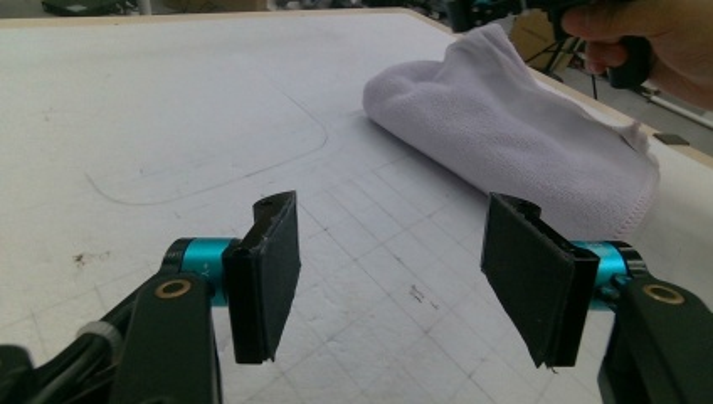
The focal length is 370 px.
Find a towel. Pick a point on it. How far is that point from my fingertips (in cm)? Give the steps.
Where the fingertips would meet: pixel (387, 226), depth ≈ 11.4 cm
Towel: pixel (464, 105), depth ≈ 24.1 cm
Ahead = object depth - fingertip depth = 24.1 - 11.4 = 12.7 cm
Right of the fingertips ≈ 6.2 cm
Down from the fingertips ≈ -7.1 cm
Total distance = √(ahead² + right² + down²) = √(12.7² + 6.2² + (-7.1)²) = 15.8 cm
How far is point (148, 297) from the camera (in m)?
0.06
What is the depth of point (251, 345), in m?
0.07
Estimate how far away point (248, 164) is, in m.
0.22
